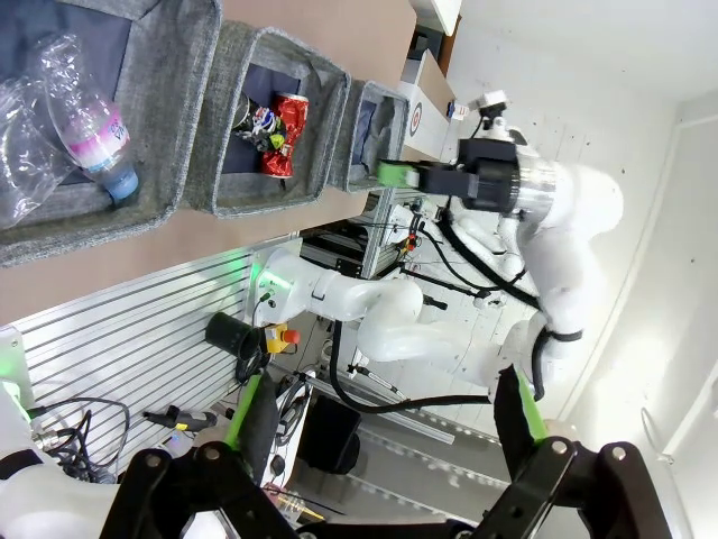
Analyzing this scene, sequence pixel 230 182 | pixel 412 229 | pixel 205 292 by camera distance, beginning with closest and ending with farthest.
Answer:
pixel 230 182 < pixel 205 292 < pixel 412 229

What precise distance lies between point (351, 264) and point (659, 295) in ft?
7.839

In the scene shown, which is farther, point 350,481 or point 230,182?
point 350,481

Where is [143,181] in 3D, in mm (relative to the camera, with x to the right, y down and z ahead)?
(-217, -94, 357)

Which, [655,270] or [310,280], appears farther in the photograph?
[655,270]

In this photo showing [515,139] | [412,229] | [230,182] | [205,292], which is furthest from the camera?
[412,229]

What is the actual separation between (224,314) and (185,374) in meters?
0.165

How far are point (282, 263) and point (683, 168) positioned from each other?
3.249m

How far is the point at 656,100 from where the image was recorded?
2.644m

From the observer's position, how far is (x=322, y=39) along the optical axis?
0.612 m

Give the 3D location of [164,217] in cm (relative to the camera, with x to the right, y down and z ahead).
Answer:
(-18.2, -5.4, 34.3)

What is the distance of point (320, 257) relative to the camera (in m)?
2.202

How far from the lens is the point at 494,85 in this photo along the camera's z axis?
3.193 metres

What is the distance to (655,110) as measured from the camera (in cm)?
267.8

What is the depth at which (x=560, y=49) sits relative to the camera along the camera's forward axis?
2875 mm

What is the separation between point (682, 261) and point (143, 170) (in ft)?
10.454

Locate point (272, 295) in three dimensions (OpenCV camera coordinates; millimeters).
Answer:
(-224, 49, 998)

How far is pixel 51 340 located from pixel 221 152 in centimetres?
38.4

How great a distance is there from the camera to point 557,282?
493 millimetres

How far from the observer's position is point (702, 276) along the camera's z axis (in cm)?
197.9

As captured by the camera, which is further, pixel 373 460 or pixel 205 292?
pixel 373 460

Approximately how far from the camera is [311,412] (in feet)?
8.726

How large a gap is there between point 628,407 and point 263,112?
3.146 m
